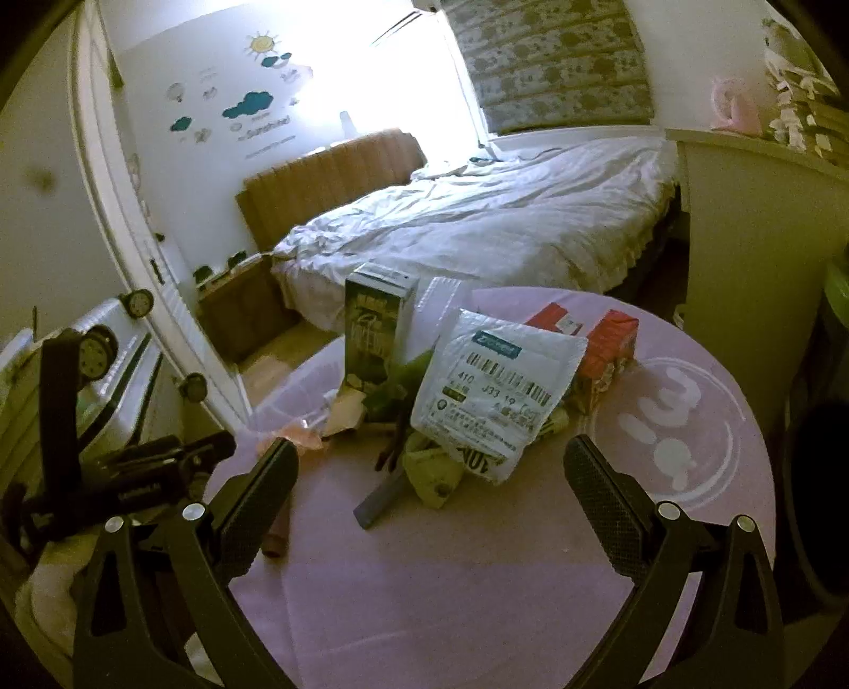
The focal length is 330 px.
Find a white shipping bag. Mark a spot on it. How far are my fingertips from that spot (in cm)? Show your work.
Where the fingertips would meet: pixel (429, 443), depth ≈ 12.9 cm
White shipping bag: pixel (496, 376), depth ≈ 20.0 cm
Ahead = object depth - fingertip depth = 20.0 - 12.9 = 7.1 cm
Right of the fingertips ≈ 4.2 cm
Down from the fingertips ≈ -2.2 cm
Total distance = √(ahead² + right² + down²) = √(7.1² + 4.2² + (-2.2)²) = 8.5 cm
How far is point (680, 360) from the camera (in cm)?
24.9
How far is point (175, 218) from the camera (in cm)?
161.9
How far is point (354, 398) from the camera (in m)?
0.325
